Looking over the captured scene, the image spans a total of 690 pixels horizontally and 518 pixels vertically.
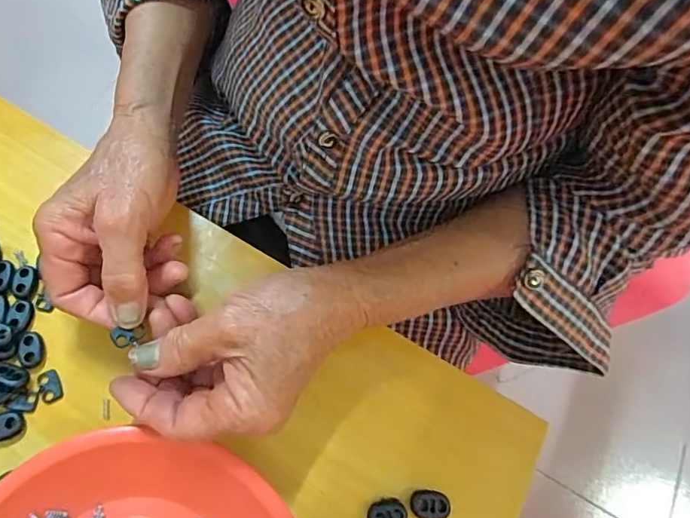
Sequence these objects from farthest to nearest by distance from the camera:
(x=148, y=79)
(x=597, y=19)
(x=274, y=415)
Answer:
1. (x=148, y=79)
2. (x=274, y=415)
3. (x=597, y=19)

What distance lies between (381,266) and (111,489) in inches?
7.56

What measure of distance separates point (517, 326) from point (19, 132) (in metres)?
0.404

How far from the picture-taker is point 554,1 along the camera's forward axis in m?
0.168

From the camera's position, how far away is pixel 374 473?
0.982 ft

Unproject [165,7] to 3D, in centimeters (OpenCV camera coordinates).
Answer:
(-12.7, -17.8, 31.1)

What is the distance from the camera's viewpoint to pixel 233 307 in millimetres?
244

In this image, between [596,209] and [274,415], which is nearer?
[274,415]

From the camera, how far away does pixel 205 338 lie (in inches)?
9.50

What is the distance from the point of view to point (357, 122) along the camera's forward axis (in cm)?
27.5

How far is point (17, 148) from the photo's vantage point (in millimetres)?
327

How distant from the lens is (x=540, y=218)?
316mm

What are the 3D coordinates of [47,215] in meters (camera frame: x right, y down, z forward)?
(-0.162, -0.023, 0.239)

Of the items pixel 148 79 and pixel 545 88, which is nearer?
pixel 545 88

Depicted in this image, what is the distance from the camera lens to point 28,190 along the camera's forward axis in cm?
31.5

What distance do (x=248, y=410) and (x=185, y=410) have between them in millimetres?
34

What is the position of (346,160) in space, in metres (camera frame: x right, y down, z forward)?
(-0.001, -0.061, 0.298)

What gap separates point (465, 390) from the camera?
1.044 ft

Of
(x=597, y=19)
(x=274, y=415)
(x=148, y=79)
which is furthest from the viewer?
(x=148, y=79)

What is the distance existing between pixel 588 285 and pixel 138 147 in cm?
27.8

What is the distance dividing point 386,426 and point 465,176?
0.158 meters

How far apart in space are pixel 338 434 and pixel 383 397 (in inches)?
1.40
